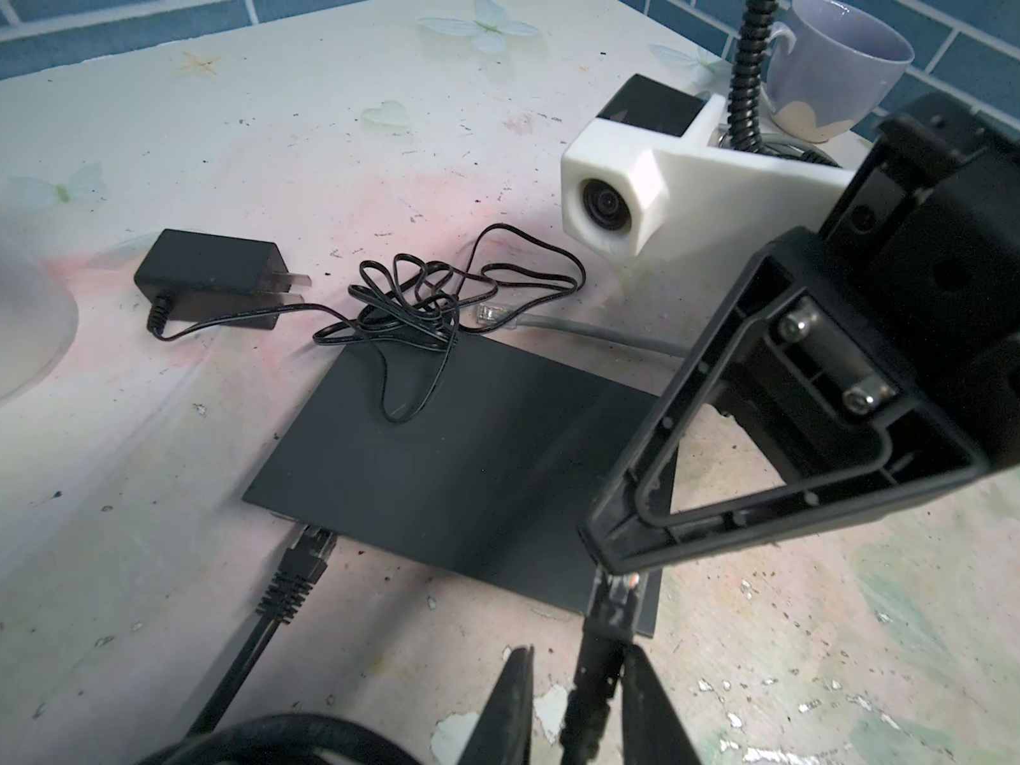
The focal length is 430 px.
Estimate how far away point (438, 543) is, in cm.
16.2
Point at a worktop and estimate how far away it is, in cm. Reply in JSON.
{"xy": [143, 431], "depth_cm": 18.5}
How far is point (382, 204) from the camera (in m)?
0.279
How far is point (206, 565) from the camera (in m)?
0.166
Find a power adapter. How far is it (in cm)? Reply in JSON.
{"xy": [208, 271], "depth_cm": 20.0}
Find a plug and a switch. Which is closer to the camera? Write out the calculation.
Plug: at (618, 593), depth ≈ 9.2 cm
Switch: at (453, 464), depth ≈ 17.8 cm
Depths: 9.2 < 17.8
Answer: plug
